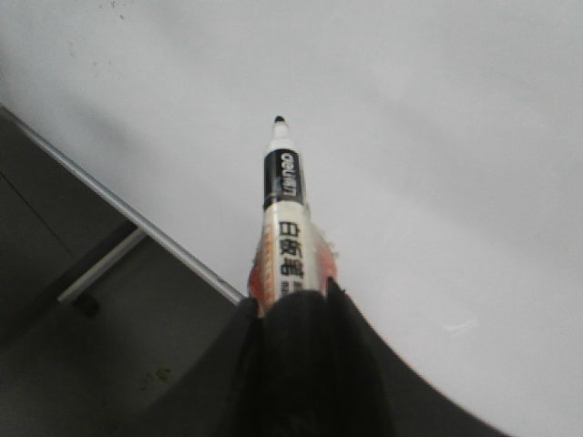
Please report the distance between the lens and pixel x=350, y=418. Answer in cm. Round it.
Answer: The camera is 6 cm from pixel x=350, y=418.
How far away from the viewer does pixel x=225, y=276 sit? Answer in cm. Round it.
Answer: Pixel x=225, y=276 sits about 50 cm away.
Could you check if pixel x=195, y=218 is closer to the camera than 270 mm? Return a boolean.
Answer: false
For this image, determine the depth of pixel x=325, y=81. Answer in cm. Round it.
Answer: Maybe 36 cm.
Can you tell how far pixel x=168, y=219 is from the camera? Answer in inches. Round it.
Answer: I'd say 21 in.
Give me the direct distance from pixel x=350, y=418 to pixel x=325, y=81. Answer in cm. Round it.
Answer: It's about 33 cm.
